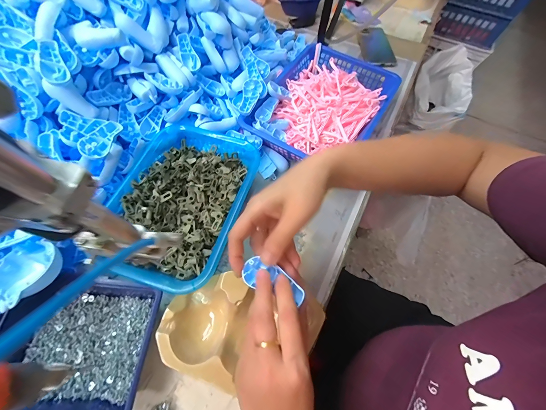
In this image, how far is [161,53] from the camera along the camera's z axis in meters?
0.410

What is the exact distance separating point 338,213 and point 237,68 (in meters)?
0.342

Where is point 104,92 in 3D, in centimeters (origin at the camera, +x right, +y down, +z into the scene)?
(-26.7, -17.9, 38.9)

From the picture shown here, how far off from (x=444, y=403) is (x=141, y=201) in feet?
1.310

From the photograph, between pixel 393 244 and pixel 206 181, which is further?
pixel 393 244

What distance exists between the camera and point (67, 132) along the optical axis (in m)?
0.354

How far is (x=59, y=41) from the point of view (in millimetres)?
334

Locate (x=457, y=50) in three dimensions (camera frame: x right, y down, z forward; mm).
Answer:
(701, -588, 931)

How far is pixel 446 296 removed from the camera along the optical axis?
1014 millimetres

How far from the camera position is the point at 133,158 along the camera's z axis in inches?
15.31

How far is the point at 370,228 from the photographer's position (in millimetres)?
1126

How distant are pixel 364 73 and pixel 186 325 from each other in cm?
56.8

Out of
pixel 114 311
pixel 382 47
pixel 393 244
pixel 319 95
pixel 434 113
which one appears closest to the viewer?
pixel 114 311

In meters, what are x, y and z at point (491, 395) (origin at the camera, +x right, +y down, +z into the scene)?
(0.164, 0.143, 0.183)

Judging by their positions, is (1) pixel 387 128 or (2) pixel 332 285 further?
(1) pixel 387 128

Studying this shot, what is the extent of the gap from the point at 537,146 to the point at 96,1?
2.192 meters

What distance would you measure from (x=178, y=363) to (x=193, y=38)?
513 mm

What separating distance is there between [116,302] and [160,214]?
12.8cm

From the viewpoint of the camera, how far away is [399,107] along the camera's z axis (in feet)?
1.754

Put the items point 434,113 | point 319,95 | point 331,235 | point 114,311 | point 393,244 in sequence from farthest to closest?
point 393,244 → point 434,113 → point 319,95 → point 331,235 → point 114,311

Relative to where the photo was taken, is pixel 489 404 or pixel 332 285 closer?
pixel 489 404

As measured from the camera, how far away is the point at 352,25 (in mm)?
704

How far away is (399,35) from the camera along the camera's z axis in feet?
2.252
